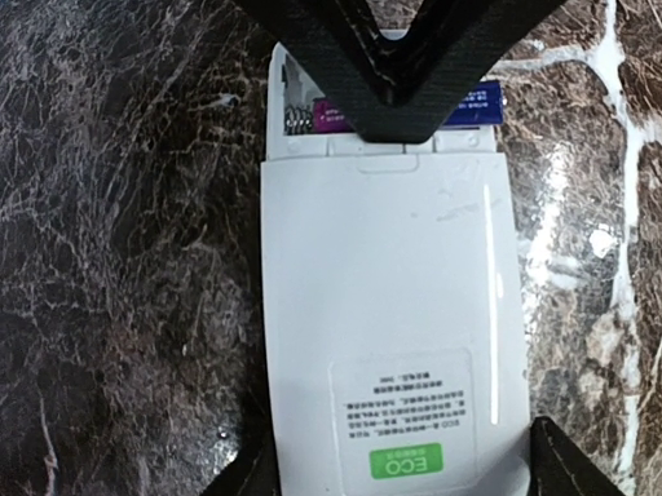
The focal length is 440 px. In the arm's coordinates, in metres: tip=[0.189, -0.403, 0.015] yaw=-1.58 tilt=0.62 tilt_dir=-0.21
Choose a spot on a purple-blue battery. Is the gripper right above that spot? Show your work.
Purple-blue battery: pixel (480, 109)
Where the gripper would land: (409, 443)
Gap right in the image ~ 0.016 m
Gap up in the image ~ 0.075 m
Image right, in the arm's axes = (cos(yaw), sin(yaw)) = (cos(-1.58), sin(-1.58)) = (-0.009, -1.000)
Image up, in the arm's axes = (-sin(yaw), cos(yaw)) = (1.000, -0.009)
Move = gap right * image right + gap up * image up = 0.016 * (-0.009, -1.000) + 0.075 * (1.000, -0.009) = (0.075, -0.017) m
Goal = tip + move = (0.189, -0.403) + (0.075, -0.017) = (0.264, -0.420) m
Length of the move = sqrt(0.075**2 + (-0.017)**2) = 0.077 m
Lined up (within 0.02 m)? 0.077 >= 0.02, so no
